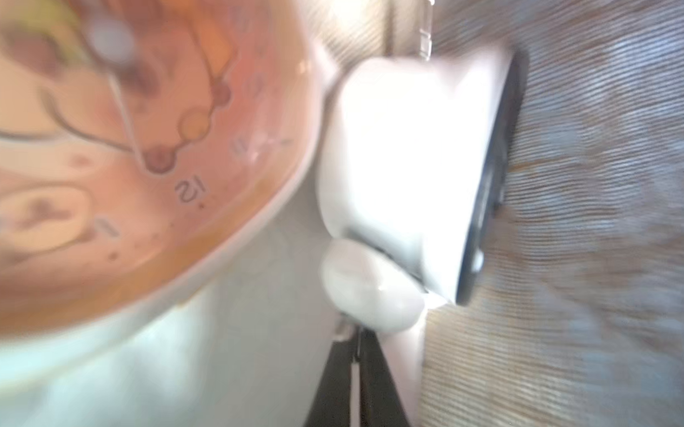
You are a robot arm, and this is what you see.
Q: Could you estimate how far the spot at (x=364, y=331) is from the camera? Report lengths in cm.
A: 9.8
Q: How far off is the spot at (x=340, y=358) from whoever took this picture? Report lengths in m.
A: 0.081
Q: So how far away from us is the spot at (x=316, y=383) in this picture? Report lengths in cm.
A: 14.4
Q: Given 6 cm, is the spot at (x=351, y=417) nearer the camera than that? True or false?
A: false
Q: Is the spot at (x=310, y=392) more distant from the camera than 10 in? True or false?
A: false
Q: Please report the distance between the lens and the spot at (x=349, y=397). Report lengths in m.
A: 0.069
